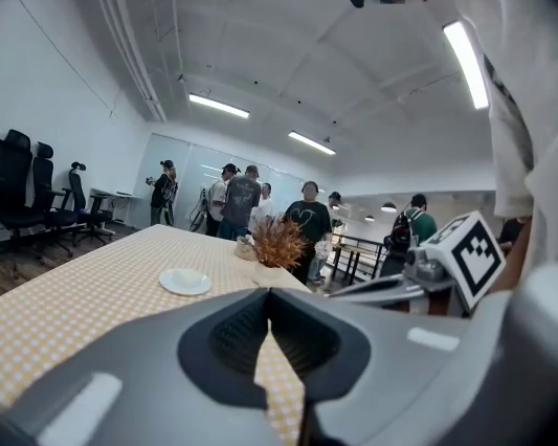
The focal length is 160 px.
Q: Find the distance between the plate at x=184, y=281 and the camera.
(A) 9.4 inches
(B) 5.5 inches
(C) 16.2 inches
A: C
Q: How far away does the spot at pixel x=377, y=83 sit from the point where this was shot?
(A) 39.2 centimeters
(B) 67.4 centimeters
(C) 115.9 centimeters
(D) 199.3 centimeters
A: D
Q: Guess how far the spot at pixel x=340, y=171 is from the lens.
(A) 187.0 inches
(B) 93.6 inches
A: A
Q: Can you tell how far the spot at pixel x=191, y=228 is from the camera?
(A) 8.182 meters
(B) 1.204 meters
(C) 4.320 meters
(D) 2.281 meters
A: D
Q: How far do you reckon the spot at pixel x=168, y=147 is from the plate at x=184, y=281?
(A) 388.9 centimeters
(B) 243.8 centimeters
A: A
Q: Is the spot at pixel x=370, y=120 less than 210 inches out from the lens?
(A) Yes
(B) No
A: A
